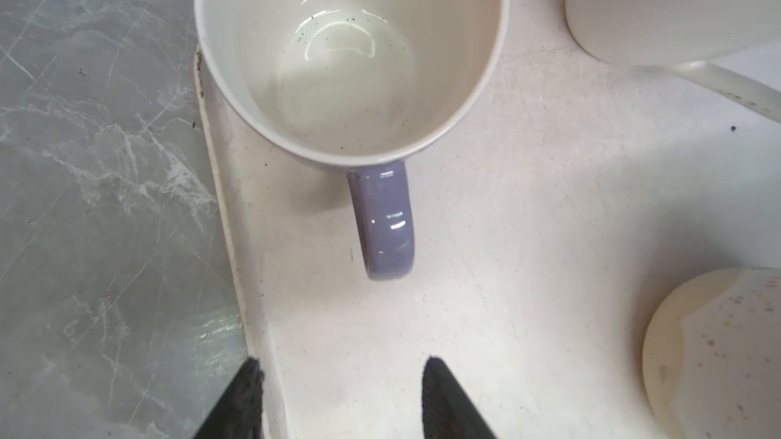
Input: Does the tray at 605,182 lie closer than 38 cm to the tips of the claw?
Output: yes
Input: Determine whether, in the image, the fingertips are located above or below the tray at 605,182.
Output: below
